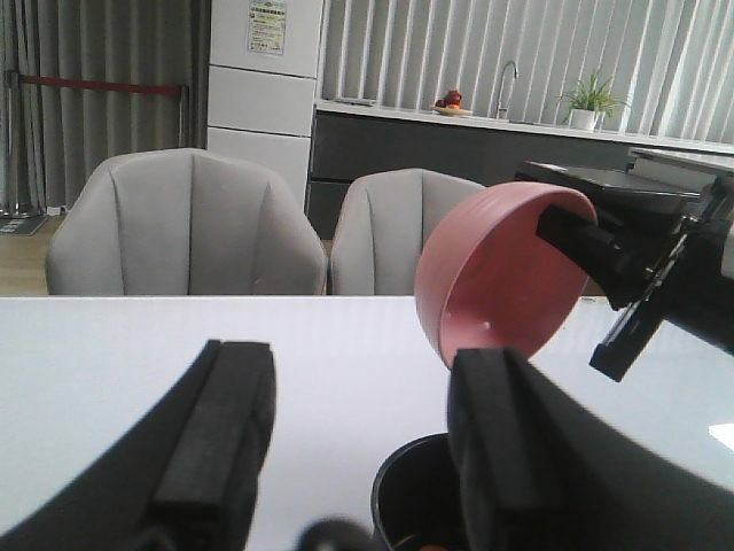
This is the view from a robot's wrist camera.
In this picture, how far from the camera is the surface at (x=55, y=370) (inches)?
Approximately 24 in.
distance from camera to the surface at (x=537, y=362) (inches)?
That's 31 in.
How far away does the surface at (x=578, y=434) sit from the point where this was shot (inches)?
It's about 3 in away.
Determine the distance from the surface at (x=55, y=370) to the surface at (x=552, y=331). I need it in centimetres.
Around 53 cm.
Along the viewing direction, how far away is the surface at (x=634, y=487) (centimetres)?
I'd say 7 cm.
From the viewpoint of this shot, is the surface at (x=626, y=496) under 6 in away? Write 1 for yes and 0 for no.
1
